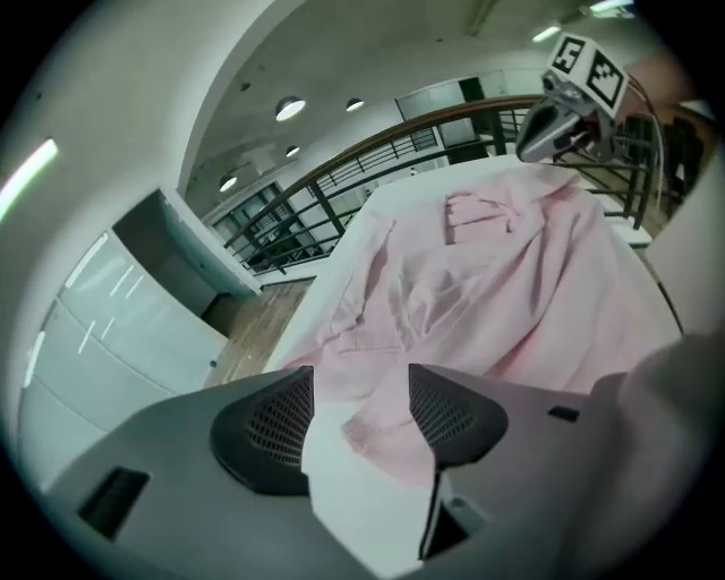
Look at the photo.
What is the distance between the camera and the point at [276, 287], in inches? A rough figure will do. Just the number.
92
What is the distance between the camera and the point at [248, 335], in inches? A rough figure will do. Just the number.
71
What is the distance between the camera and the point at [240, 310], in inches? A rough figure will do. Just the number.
96
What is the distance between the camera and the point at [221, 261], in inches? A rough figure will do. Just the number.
85
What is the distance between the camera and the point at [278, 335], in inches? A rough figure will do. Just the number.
61
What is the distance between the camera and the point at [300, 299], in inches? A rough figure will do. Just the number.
71
